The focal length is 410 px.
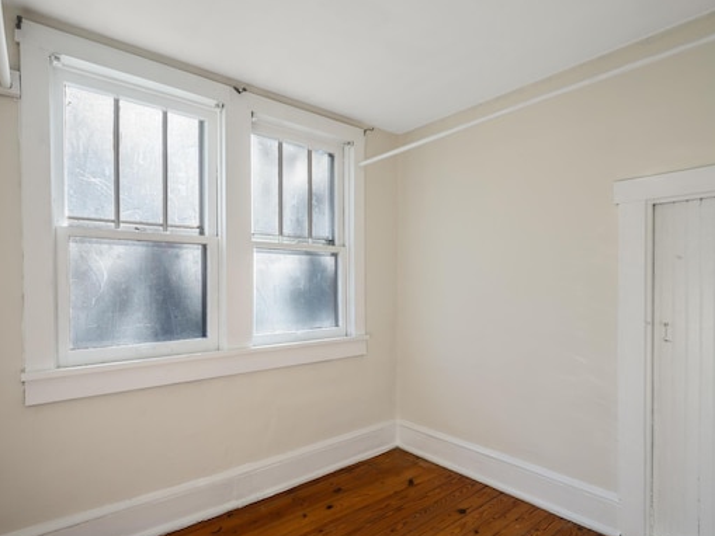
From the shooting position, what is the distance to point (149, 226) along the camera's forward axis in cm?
223

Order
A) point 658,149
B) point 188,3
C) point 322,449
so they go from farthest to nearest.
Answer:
point 322,449 > point 658,149 > point 188,3

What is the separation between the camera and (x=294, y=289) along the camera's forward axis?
2924 mm

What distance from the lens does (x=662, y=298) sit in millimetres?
2174

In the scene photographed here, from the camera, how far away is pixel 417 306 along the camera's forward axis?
3.30 m

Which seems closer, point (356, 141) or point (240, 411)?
point (240, 411)

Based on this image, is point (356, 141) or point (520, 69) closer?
point (520, 69)

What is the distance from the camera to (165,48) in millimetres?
2160

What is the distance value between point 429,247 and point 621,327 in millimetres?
1387

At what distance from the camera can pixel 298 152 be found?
116 inches

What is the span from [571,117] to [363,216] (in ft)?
4.84

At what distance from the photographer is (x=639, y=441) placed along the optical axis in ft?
7.07

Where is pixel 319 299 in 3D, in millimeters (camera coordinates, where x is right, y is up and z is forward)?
(-293, -243, 3075)

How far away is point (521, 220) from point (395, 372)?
5.14 feet

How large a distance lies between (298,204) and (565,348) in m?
1.95

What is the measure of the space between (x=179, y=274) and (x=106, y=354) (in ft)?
1.87

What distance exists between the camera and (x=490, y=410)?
2.81m

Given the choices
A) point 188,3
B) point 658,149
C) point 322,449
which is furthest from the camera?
point 322,449

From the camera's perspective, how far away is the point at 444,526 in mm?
2267

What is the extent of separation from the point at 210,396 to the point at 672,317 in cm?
249

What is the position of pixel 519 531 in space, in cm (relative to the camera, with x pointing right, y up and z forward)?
(88, -145, 225)

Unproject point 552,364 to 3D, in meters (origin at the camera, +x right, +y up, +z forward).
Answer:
(1.17, -0.58, 2.52)
